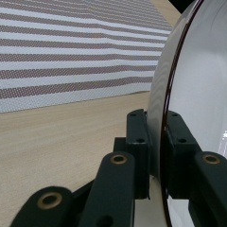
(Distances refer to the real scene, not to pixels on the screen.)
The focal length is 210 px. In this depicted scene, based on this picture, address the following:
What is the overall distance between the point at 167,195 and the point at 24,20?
0.888 feet

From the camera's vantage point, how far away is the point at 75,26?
0.30 metres

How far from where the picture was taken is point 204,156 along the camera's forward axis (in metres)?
0.07

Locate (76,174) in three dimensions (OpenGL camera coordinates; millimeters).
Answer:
(-31, -52, -178)

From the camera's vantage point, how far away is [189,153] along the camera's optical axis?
0.239 ft

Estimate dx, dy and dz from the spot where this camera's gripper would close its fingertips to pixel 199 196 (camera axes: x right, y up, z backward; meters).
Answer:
(0.006, -0.020, 0.047)

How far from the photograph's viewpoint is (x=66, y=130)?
0.652 feet

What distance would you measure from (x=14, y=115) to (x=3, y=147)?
30 mm

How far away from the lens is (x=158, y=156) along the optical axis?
8.1cm

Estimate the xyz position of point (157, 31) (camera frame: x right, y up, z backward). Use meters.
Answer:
(0.091, 0.169, -0.416)

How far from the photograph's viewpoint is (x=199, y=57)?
0.15 metres

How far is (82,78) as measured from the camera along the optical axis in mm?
247

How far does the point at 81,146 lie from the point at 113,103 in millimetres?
71

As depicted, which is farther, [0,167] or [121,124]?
[121,124]

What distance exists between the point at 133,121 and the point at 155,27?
38.6cm

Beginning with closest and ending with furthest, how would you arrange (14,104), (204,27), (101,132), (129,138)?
(129,138) → (204,27) → (14,104) → (101,132)

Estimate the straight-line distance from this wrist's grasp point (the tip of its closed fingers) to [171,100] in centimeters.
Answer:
4.0

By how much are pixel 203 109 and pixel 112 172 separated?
13.2cm

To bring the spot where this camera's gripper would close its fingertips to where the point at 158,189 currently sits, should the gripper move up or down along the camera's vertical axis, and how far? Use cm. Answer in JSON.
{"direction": "down", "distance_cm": 2.3}

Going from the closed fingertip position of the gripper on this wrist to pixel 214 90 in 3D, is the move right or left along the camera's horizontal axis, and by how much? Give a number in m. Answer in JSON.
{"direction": "right", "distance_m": 0.066}

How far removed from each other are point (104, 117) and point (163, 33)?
28.4 centimetres

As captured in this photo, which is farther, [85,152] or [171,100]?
[85,152]

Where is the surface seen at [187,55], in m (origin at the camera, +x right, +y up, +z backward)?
(0.052, 0.041, -0.140)

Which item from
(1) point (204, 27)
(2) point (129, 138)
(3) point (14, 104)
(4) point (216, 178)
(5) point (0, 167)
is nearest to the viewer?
(4) point (216, 178)

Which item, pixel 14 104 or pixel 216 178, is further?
pixel 14 104

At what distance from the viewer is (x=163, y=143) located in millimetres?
81

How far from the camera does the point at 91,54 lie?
0.922ft
